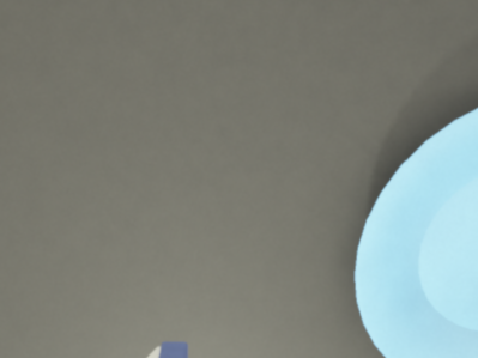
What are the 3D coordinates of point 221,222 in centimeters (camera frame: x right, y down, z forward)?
(-1.1, 2.7, 24.8)

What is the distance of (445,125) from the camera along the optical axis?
239 millimetres

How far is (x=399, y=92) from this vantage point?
233 millimetres

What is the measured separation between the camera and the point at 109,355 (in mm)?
270

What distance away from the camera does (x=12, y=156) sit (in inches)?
9.07

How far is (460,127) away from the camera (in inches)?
8.79

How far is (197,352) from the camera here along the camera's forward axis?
10.72 inches

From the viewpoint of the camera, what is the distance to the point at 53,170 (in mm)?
234

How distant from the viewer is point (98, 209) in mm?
242

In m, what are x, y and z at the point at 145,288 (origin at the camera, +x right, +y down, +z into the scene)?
(-0.061, 0.070, 0.257)

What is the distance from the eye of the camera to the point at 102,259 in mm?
250

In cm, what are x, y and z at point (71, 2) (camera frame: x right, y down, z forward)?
(-8.7, -9.1, 21.1)
